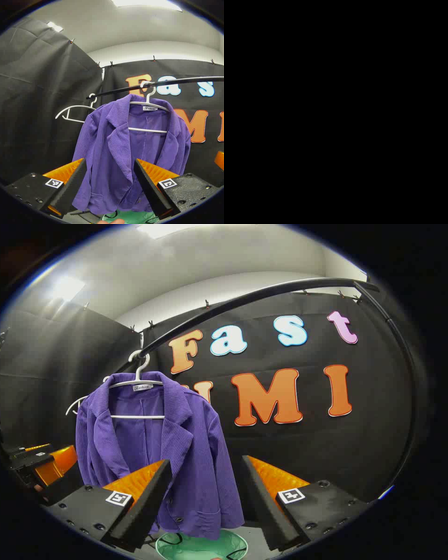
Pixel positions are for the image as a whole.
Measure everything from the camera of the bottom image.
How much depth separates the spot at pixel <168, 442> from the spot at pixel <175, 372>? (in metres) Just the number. 0.760
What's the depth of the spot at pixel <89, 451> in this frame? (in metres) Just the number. 0.267
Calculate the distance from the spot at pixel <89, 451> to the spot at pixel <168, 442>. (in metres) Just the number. 0.271
